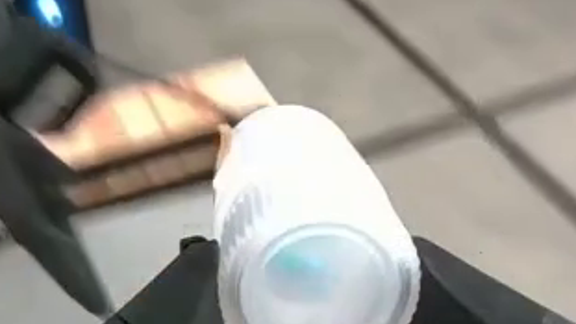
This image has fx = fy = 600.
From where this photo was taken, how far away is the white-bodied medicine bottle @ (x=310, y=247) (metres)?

Approx. 0.09 meters

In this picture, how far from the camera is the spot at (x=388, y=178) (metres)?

Approx. 1.75 meters

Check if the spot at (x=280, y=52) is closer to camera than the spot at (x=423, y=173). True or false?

False

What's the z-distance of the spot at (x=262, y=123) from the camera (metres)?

Approx. 0.13 meters

